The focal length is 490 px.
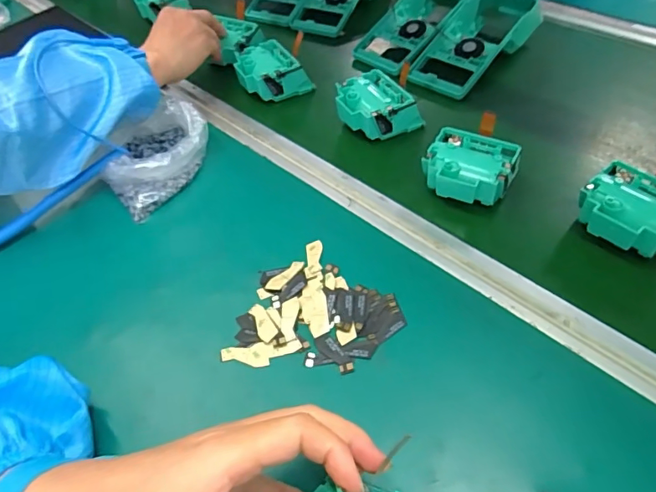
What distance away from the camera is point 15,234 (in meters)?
0.467

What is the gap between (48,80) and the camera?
16.82 inches

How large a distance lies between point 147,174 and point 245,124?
14.1 centimetres

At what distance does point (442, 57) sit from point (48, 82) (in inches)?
16.85

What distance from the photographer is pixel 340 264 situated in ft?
1.343

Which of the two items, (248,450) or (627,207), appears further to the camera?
(627,207)

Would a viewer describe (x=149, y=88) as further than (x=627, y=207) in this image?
Yes

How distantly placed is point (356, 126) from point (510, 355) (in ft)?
0.914

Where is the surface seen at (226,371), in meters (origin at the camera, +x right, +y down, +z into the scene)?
(-0.075, 0.092, 0.361)

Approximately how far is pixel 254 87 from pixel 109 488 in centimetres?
45.8

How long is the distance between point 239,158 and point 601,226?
346 millimetres

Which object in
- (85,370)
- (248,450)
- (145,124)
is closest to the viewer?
(248,450)

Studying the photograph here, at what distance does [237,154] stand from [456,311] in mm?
287

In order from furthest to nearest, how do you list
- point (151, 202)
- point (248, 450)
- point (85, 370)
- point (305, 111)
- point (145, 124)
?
1. point (305, 111)
2. point (145, 124)
3. point (151, 202)
4. point (85, 370)
5. point (248, 450)

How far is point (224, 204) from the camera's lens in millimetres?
488

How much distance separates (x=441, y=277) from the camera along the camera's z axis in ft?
1.302

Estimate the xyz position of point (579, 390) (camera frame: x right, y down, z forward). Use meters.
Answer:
(0.168, 0.096, 0.328)

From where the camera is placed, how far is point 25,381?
0.975 ft

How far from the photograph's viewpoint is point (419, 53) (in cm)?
60.6

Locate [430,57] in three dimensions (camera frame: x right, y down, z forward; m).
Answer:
(0.125, -0.231, 0.600)

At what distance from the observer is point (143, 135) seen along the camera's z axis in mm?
538

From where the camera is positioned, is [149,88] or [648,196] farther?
[149,88]

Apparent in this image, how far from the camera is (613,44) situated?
24.30 inches
